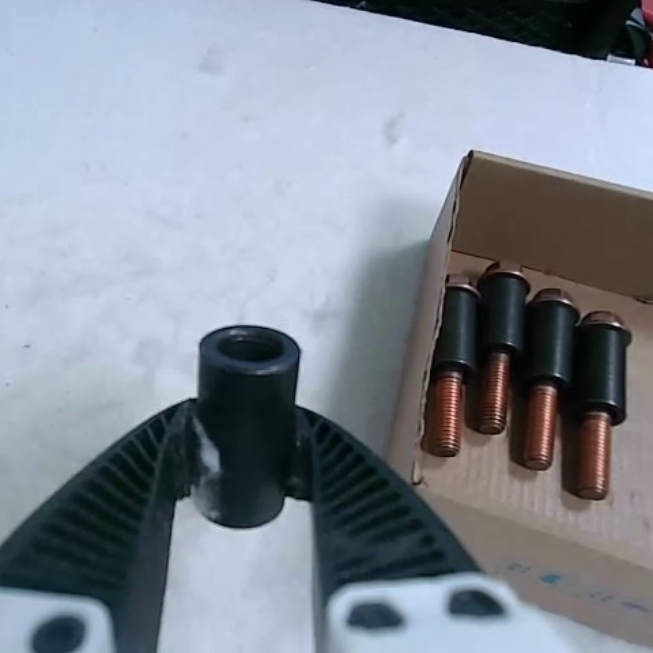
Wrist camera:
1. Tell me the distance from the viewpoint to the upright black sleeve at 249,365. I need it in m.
The upright black sleeve at 249,365 sits about 0.116 meters away.
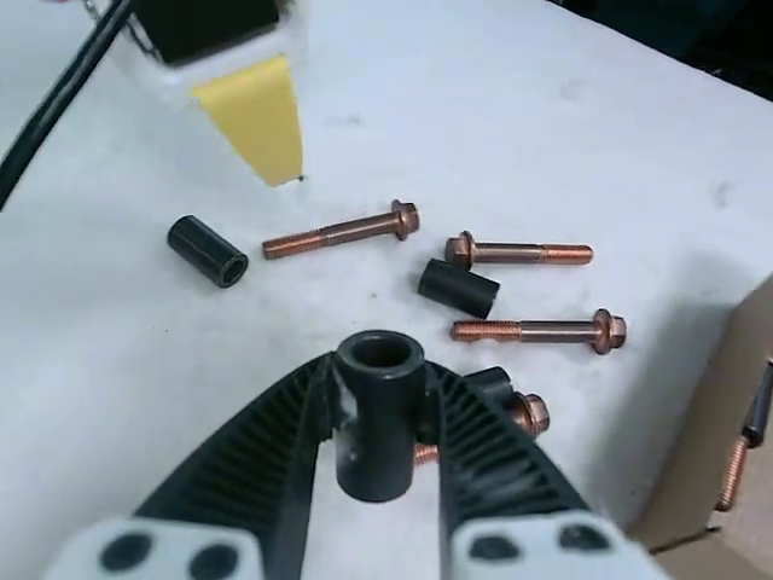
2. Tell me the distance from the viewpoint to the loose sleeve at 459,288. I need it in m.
The loose sleeve at 459,288 sits about 0.234 meters away.
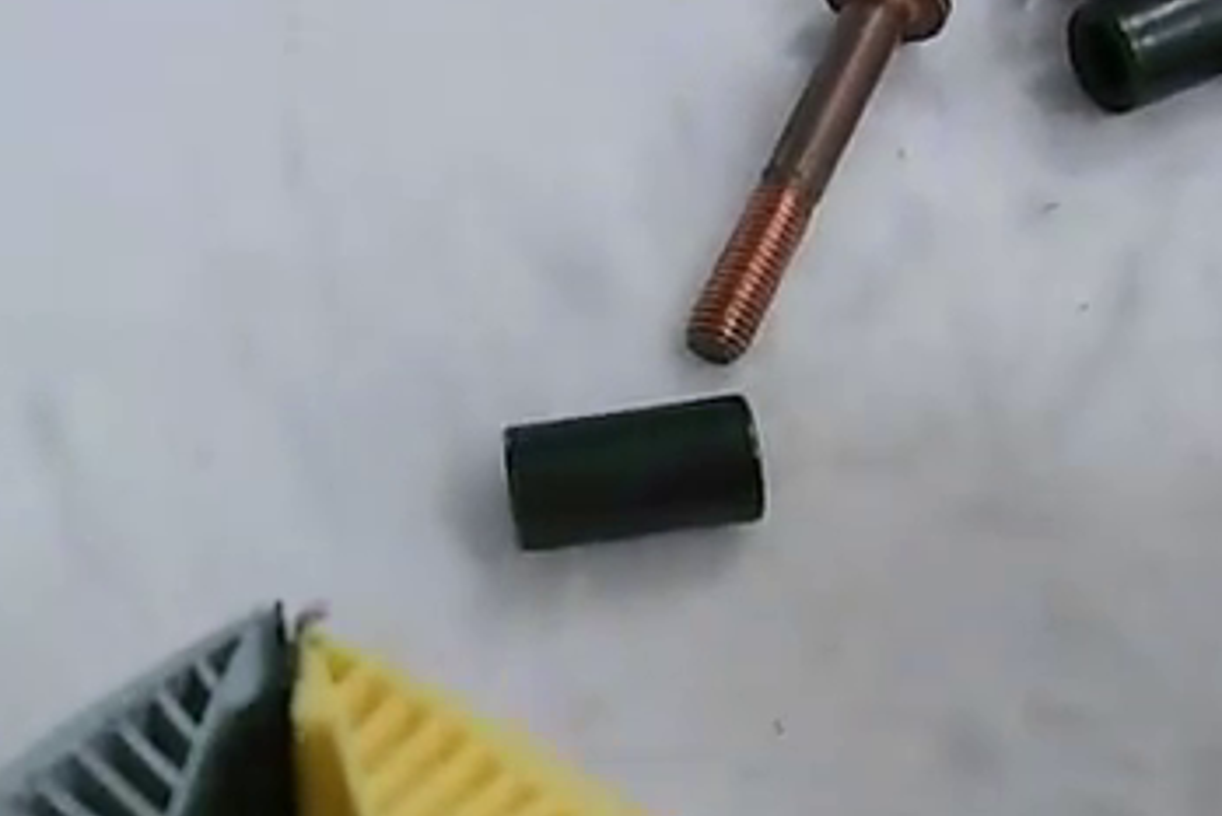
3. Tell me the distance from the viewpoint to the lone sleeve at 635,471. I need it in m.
The lone sleeve at 635,471 sits about 0.210 meters away.
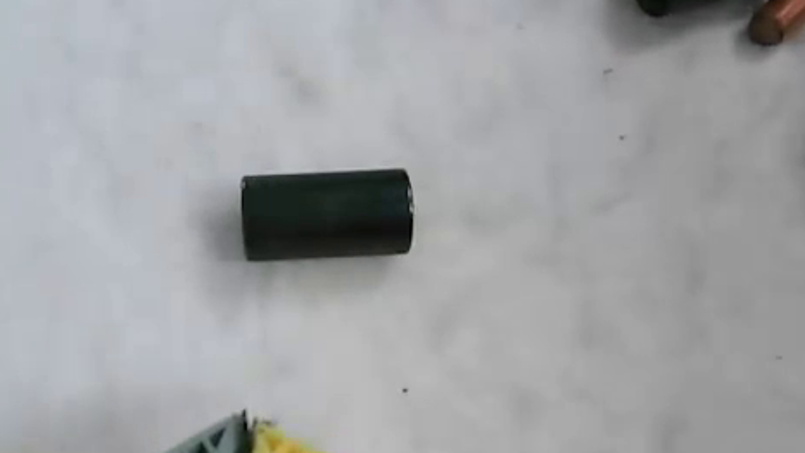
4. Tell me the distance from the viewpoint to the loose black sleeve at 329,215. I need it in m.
The loose black sleeve at 329,215 sits about 0.152 meters away.
